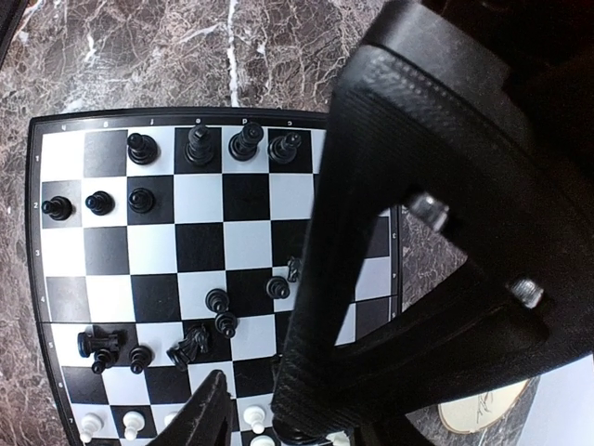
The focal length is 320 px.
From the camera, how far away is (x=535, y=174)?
3.2 cm

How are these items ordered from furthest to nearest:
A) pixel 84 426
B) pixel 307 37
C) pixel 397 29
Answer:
pixel 307 37 → pixel 84 426 → pixel 397 29

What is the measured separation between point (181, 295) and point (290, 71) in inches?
7.30

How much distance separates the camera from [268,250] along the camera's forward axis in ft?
0.69

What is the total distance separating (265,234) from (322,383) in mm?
150

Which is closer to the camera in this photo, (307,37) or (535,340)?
(535,340)

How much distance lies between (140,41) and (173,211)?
0.14 m

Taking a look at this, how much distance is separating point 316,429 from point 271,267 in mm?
145

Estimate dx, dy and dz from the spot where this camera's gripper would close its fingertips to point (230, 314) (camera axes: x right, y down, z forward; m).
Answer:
(-0.038, 0.007, 0.105)

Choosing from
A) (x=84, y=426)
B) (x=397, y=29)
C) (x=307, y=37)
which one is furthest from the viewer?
(x=307, y=37)

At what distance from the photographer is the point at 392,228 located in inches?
9.50

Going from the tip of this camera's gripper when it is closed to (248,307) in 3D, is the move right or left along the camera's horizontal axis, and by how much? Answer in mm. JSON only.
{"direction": "left", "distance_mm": 27}

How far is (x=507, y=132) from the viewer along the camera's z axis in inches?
1.26

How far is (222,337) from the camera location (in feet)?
0.67

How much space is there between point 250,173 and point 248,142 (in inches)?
1.42

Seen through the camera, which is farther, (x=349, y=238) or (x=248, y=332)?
(x=248, y=332)

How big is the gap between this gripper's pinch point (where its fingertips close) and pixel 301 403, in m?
0.03

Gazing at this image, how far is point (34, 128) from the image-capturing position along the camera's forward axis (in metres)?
0.16

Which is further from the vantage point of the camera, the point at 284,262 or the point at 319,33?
the point at 319,33

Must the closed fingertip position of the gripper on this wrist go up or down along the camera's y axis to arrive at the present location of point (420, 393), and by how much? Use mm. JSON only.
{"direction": "up", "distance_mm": 17}

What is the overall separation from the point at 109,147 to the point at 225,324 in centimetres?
13.6

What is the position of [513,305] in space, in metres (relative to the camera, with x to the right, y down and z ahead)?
(0.043, 0.016, 0.049)

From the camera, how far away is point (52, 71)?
7.02 inches

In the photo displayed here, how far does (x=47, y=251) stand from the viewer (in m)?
0.17

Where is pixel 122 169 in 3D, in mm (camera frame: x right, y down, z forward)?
(-106, -35, 184)

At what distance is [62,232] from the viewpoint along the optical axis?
17.2 cm

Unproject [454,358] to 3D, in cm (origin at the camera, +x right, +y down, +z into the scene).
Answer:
(3.2, 2.6, 5.2)
